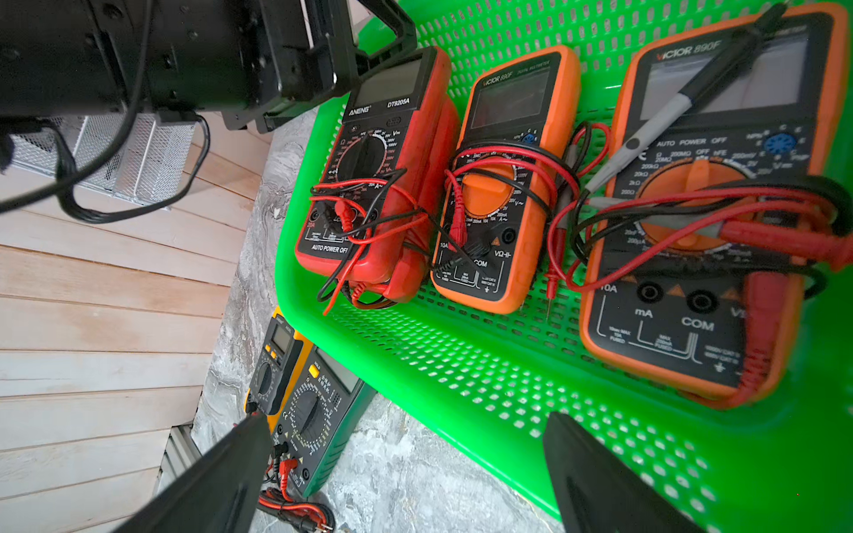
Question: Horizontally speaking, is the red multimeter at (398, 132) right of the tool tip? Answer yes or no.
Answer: No

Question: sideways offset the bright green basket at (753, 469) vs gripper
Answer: 143 mm right

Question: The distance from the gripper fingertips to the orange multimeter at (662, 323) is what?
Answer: 135 mm

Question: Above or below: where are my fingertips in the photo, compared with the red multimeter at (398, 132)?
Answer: Below

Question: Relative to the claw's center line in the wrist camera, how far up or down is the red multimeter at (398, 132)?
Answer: 70 mm up

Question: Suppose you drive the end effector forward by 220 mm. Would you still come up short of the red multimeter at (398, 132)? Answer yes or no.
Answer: No

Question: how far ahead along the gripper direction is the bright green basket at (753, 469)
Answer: 14 mm

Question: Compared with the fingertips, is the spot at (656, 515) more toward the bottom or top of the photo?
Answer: Bottom

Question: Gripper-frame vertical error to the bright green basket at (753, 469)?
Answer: 40 mm down

